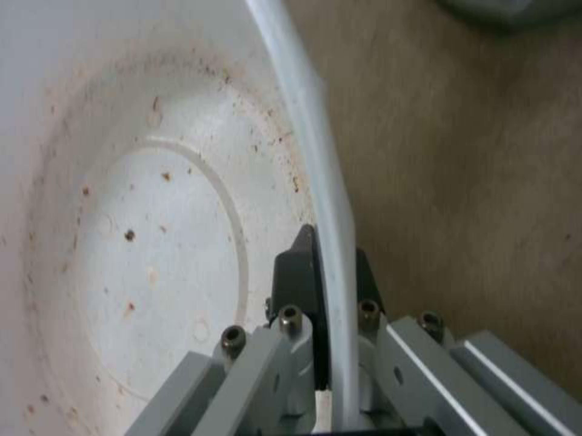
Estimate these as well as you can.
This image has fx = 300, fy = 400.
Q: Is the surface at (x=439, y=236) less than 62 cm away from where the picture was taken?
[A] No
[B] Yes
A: [A]
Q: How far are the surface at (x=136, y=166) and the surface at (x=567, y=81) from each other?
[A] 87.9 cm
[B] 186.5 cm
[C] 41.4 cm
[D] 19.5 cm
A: [A]
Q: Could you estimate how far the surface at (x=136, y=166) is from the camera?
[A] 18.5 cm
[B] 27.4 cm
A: [A]
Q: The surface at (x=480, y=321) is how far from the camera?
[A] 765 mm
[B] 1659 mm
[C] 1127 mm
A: [A]
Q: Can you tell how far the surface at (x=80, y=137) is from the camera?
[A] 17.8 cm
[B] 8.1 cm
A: [A]
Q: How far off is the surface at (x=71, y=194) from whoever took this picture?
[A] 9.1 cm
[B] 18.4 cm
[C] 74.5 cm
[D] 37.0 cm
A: [B]
